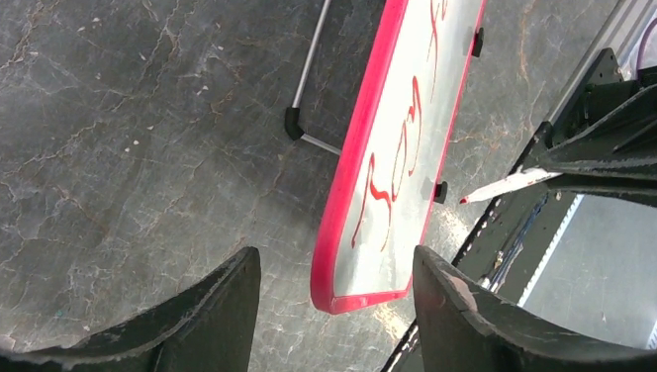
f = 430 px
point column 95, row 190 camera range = 27 centimeters
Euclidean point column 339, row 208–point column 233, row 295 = 4 centimeters
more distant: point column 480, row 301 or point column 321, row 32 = point column 321, row 32
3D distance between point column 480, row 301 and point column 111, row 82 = 26 centimeters
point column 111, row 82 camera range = 27 centimeters
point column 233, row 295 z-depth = 11 centimeters
